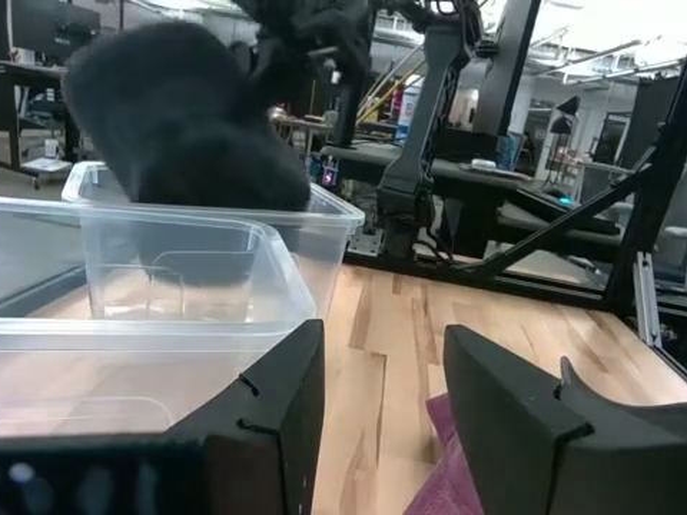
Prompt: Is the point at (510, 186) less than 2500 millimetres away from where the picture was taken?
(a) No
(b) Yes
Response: b

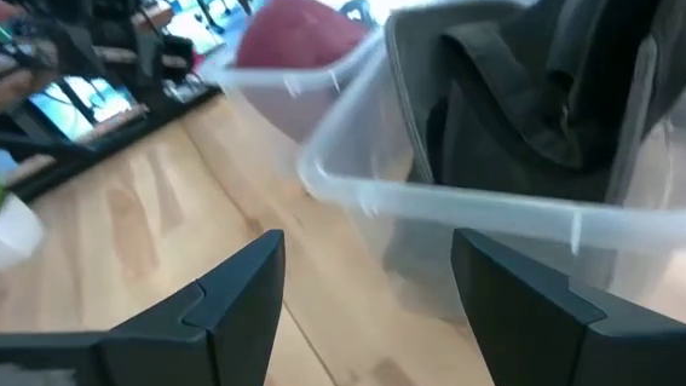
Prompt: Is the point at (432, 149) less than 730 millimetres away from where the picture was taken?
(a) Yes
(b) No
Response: a

